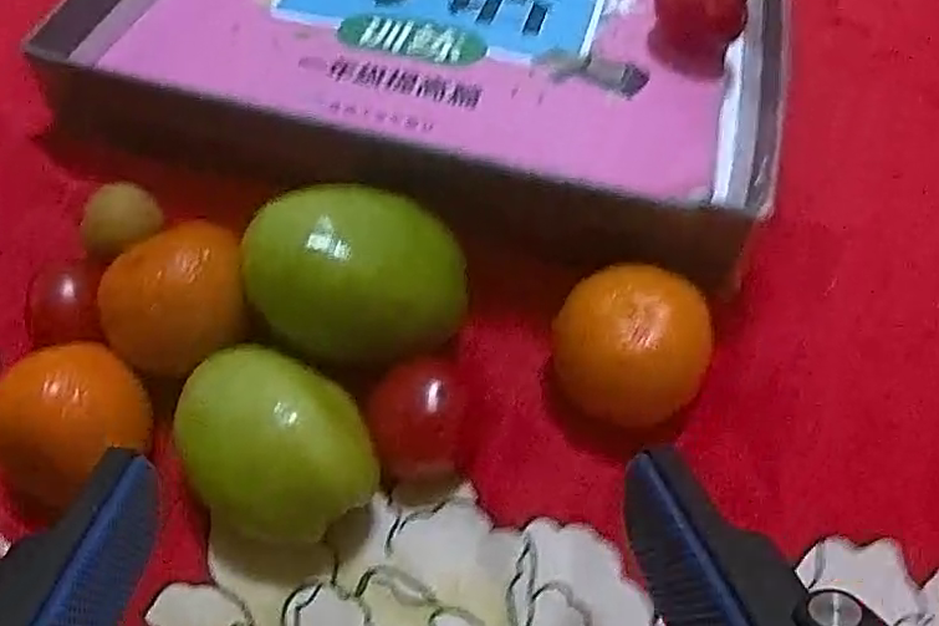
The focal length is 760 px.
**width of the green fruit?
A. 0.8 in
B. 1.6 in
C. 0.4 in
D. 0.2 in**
B. 1.6 in

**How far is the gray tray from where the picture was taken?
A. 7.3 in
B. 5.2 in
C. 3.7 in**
A. 7.3 in

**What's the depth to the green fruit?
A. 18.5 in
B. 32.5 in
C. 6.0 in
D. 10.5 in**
C. 6.0 in

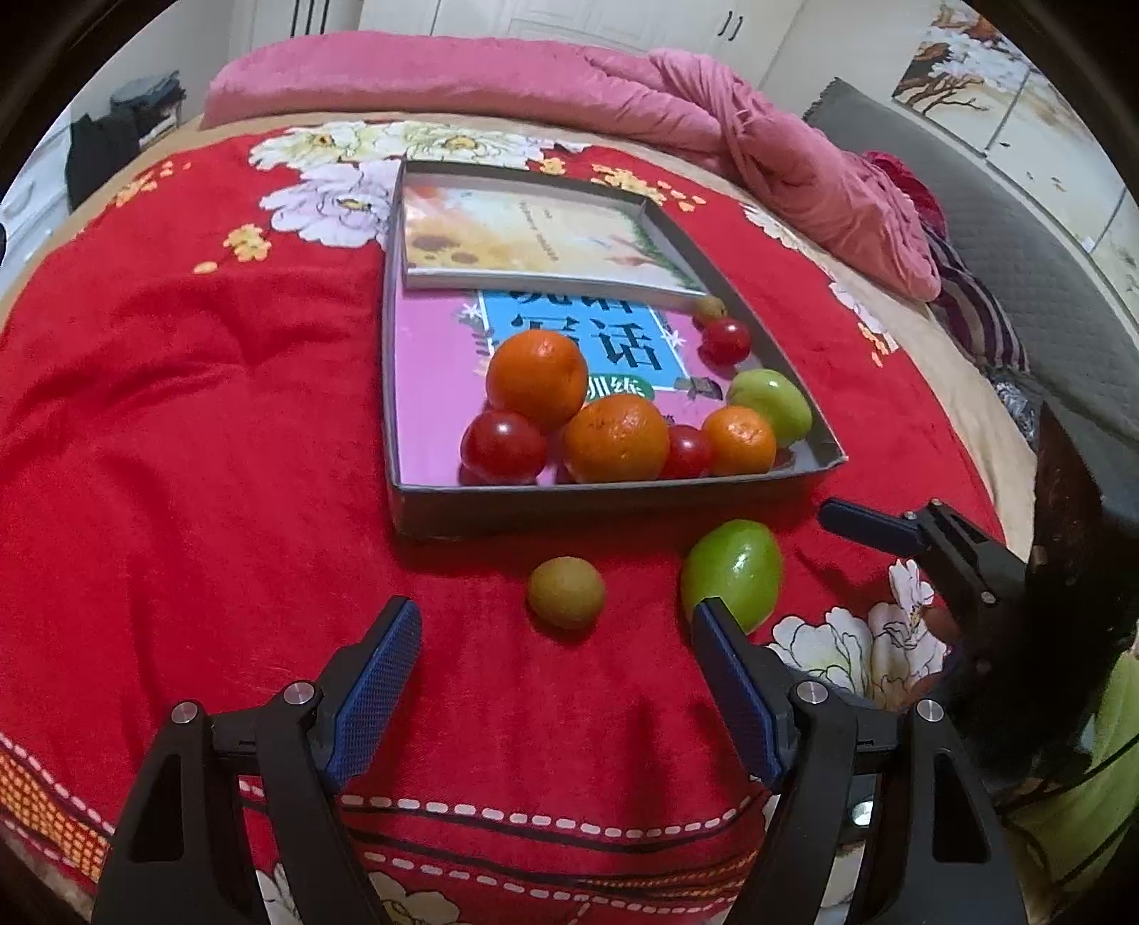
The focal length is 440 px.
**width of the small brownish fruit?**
1.1 in

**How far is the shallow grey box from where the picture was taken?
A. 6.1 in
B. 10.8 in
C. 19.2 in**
A. 6.1 in

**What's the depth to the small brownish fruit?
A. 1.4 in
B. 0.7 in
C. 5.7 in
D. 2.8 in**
C. 5.7 in

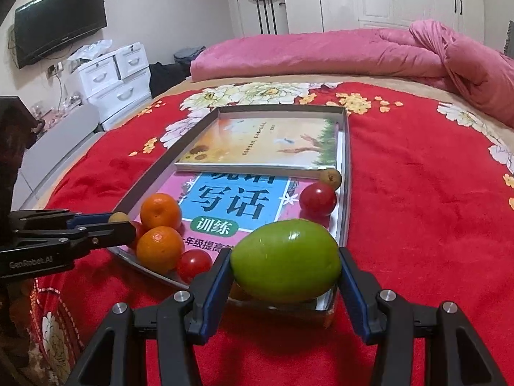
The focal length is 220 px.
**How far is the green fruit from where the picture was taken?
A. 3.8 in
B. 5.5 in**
A. 3.8 in

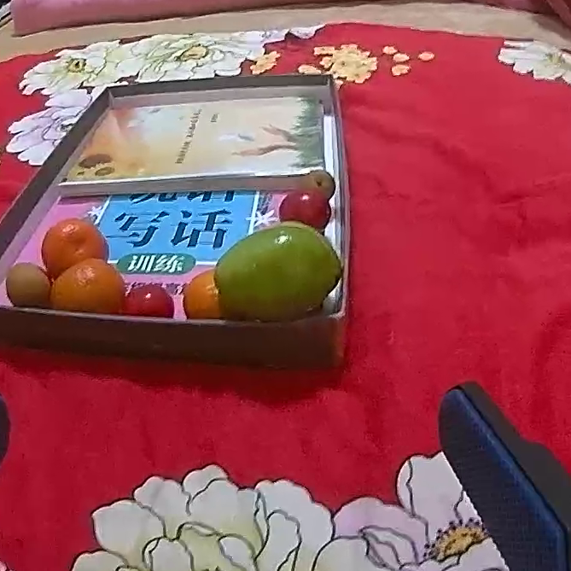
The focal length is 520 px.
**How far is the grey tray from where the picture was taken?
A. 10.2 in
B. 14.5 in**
A. 10.2 in

